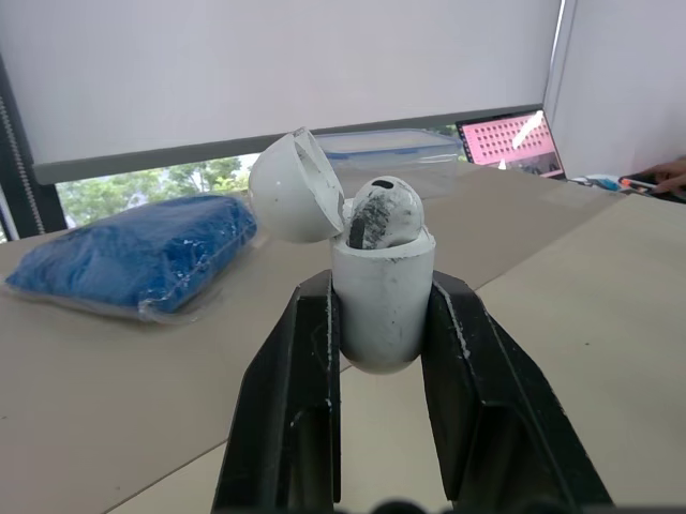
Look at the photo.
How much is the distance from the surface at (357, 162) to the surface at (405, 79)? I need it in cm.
About 47.2 centimetres, straight-line.
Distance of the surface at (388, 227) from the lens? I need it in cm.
7.6 centimetres or so.
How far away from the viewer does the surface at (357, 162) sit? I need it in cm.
Maybe 51.0 centimetres.
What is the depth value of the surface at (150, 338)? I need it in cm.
28.3 centimetres from the camera.
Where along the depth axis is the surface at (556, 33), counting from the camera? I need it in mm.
Estimated at 1073 millimetres.
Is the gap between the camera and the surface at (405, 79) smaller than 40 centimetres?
Nope
